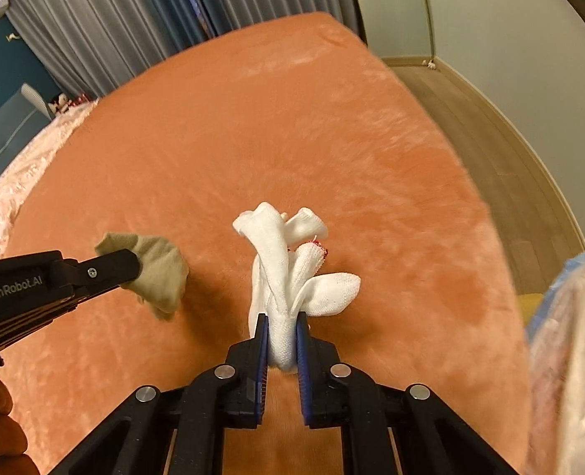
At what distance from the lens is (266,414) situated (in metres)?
0.144

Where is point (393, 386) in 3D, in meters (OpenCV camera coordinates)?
(0.066, 0.093, 0.135)

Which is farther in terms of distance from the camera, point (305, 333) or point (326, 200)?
point (326, 200)

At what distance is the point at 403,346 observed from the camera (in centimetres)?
14.8

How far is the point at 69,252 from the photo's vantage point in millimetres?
319

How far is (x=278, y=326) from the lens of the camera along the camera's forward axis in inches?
4.27

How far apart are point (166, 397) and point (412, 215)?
20.7 cm

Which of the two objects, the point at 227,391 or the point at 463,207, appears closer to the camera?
the point at 227,391

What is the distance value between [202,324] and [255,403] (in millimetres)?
149

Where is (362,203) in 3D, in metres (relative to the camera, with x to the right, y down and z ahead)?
(0.061, -0.030, 0.217)

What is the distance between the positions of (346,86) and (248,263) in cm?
30.6

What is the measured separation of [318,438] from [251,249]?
15.9 cm

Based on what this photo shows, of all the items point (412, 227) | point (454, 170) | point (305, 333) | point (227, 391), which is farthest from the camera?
point (454, 170)

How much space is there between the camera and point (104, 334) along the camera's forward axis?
0.212 metres

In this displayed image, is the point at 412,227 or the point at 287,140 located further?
the point at 287,140

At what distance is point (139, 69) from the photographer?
1.405 meters

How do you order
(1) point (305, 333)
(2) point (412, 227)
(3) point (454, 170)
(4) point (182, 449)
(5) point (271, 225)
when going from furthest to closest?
(3) point (454, 170) → (2) point (412, 227) → (5) point (271, 225) → (1) point (305, 333) → (4) point (182, 449)

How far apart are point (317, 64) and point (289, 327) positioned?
48.7 cm

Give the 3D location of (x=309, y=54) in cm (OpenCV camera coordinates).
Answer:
(4.2, -40.2, 46.0)

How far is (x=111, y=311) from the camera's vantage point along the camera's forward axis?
0.742ft

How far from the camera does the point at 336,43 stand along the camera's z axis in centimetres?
48.2

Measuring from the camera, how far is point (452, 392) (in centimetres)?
12.2

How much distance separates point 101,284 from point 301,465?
163 mm
